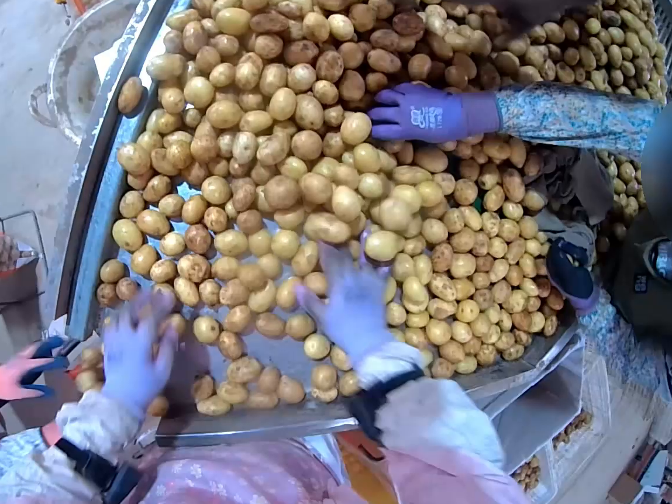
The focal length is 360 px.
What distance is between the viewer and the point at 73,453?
268mm

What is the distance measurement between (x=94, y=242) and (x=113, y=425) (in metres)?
0.268

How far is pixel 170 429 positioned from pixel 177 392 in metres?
0.076

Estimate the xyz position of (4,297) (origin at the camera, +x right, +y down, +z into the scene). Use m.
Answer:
(-1.220, 0.154, 0.908)

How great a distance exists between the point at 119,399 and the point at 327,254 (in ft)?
1.076

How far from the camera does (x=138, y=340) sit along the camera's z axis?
377 millimetres

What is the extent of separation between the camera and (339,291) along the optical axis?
0.489 metres

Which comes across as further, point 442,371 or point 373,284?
point 442,371

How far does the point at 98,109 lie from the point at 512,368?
800mm

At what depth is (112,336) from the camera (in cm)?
37.4

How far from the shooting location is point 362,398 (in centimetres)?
42.8

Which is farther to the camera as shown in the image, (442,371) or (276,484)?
(442,371)

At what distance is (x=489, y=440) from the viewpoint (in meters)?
0.310

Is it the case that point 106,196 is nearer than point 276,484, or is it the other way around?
point 276,484

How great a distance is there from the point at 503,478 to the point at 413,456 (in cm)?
10.1

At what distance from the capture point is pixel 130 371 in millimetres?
357

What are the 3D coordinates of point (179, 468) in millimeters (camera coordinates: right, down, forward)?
(-177, 264, 346)

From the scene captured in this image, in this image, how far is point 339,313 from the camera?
1.595 feet

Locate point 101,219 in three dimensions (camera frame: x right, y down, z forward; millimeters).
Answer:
(-331, -53, 436)

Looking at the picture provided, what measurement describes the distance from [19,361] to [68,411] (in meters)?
0.197

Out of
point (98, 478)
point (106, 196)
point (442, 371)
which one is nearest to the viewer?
point (98, 478)

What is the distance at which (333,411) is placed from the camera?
1.662ft

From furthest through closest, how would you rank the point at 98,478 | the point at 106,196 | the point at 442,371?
the point at 442,371 → the point at 106,196 → the point at 98,478
